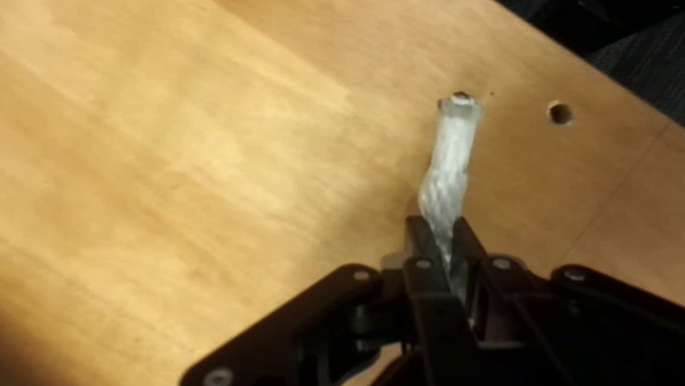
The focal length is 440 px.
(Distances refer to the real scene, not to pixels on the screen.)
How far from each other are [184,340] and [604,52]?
3.130ft

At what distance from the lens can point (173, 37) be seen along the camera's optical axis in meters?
0.208

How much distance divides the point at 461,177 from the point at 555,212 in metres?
0.065

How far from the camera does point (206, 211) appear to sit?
0.217 metres

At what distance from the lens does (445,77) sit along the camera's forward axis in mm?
194

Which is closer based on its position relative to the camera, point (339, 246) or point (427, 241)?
point (427, 241)

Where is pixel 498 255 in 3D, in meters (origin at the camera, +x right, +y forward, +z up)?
(0.047, 0.130, -0.019)

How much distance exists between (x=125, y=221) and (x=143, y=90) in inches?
2.55

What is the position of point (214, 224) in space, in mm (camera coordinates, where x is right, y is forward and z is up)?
(-63, 217, -16)

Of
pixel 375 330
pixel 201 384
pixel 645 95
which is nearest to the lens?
pixel 201 384

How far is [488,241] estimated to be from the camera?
0.201 metres

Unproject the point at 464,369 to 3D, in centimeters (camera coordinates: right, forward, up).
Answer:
(2.2, 7.7, -3.1)

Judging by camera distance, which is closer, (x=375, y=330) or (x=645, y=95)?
(x=375, y=330)

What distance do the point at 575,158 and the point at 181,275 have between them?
196 millimetres

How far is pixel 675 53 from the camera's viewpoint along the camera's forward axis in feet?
2.790

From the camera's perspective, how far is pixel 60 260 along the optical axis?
0.231 m

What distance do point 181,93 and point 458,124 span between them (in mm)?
131

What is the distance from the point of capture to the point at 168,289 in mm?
225

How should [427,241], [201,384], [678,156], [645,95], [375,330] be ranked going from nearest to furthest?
[201,384] < [375,330] < [427,241] < [678,156] < [645,95]

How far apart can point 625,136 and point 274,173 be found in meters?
0.159

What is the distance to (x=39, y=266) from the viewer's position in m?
0.233

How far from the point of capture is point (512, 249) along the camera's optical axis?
200 mm

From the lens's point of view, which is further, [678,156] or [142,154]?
[142,154]
